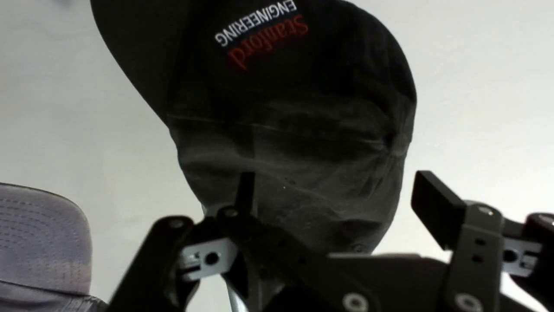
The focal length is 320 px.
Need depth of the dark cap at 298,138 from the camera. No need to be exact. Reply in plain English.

Close to 16 centimetres.

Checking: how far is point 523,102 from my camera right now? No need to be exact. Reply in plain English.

Looks like 60 centimetres.

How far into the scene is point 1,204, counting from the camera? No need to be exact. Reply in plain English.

I'd say 19 centimetres.

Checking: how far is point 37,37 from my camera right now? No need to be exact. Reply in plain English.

The camera is 64 centimetres from point 37,37.

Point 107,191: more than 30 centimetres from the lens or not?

Yes

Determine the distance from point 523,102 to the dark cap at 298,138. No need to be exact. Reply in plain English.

Approximately 64 centimetres.

